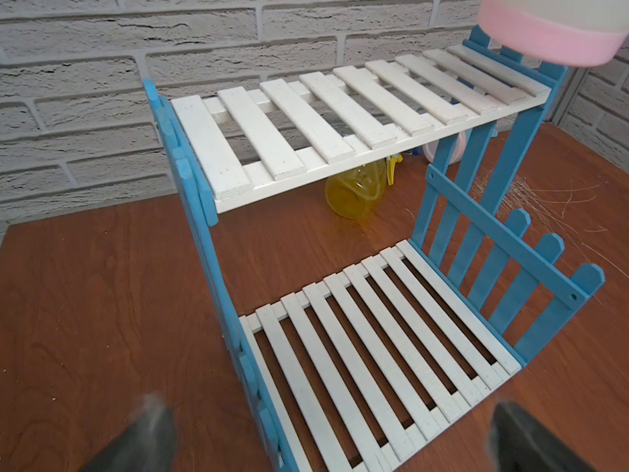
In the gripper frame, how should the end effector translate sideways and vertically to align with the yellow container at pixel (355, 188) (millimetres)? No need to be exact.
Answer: Right: 30mm, then down: 101mm
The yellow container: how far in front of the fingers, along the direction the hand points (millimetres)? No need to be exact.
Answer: 427mm
